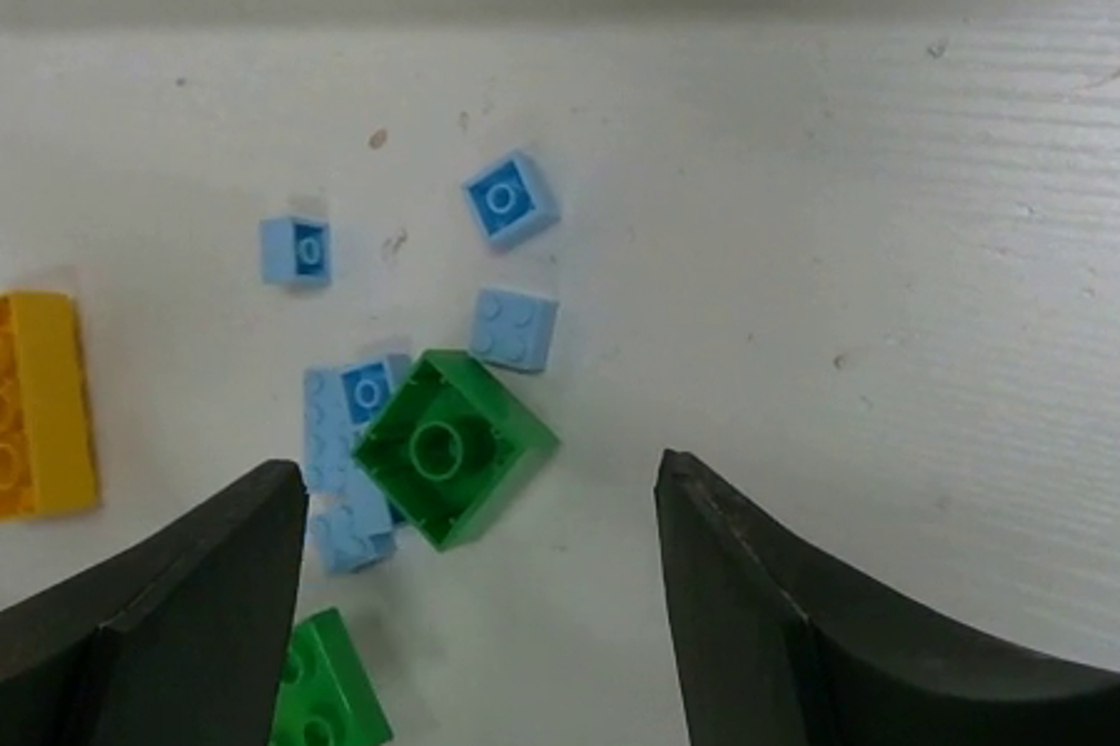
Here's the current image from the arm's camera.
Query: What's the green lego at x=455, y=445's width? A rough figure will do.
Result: My estimate is 3 centimeters.
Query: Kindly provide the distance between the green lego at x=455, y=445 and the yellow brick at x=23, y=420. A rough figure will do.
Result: About 14 centimeters, straight-line.
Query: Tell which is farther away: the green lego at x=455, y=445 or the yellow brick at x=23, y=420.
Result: The yellow brick is the more distant one.
